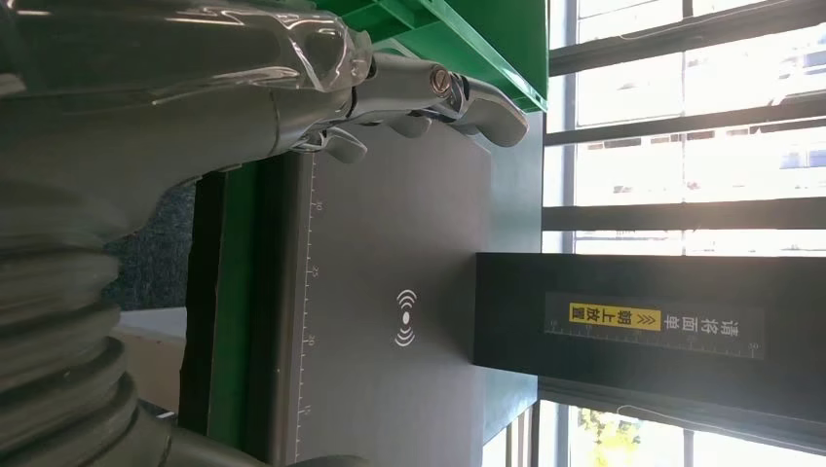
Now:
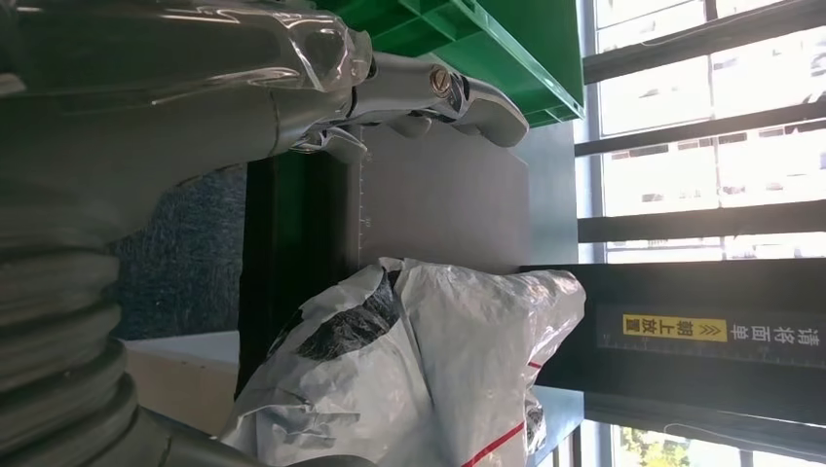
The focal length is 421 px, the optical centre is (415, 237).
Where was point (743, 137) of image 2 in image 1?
[711, 135]
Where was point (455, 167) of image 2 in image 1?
[415, 154]
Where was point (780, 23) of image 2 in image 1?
[751, 26]
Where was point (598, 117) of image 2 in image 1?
[575, 107]
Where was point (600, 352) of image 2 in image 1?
[547, 338]
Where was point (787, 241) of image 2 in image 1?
[743, 237]
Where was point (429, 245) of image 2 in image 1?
[383, 230]
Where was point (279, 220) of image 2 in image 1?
[229, 200]
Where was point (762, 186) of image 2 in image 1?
[727, 182]
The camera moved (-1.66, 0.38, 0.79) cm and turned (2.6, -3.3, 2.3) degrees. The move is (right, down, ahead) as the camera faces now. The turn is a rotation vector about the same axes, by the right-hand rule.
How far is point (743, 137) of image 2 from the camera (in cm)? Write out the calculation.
Same point in image 1: (711, 135)
Lens distortion: small
With the camera's turn undone = (711, 135) rotated by (-2.6, 3.3, -2.3) degrees = (741, 138)
Shift in x = 741 - 743 = -2 px, too small to triangulate
Depth by eye ~ 259.3 cm
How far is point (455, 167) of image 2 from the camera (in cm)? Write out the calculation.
Same point in image 1: (415, 154)
Lens distortion: small
With the camera's turn undone = (415, 154) rotated by (-2.6, 3.3, -2.3) degrees = (436, 173)
Shift in x = 436 - 455 = -19 px
Pixels from centre = 436 - 415 = 21 px
Depth = (focal length * move right - pixels from centre * move ahead) / shift = (421 * (-1.66) - 21 * 0.79) / (-19) = (-698.86 - 16.59) / (-19) = -715.45 / (-19) = 37.7 cm
